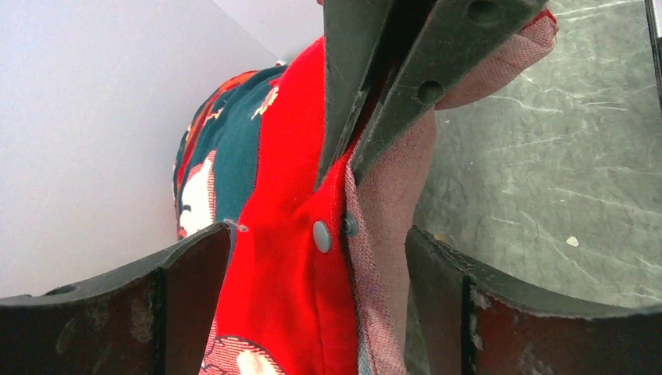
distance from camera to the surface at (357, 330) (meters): 0.155
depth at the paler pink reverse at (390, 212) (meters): 0.166
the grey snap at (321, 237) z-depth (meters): 0.148
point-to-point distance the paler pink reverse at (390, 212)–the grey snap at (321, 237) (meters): 0.039
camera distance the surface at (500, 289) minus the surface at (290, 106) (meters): -0.103
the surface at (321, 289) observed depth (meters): 0.152
